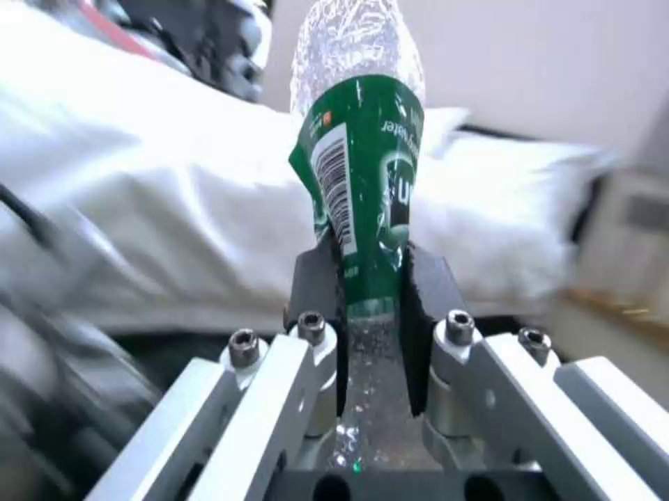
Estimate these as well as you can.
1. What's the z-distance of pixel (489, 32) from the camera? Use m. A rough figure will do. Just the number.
1.8
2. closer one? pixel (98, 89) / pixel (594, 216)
pixel (98, 89)
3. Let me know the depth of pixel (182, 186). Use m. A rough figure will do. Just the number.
0.5
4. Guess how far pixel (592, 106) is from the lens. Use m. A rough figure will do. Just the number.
1.5
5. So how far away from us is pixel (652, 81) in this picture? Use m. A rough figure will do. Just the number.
1.3
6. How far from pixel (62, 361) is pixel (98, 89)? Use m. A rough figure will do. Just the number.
0.4
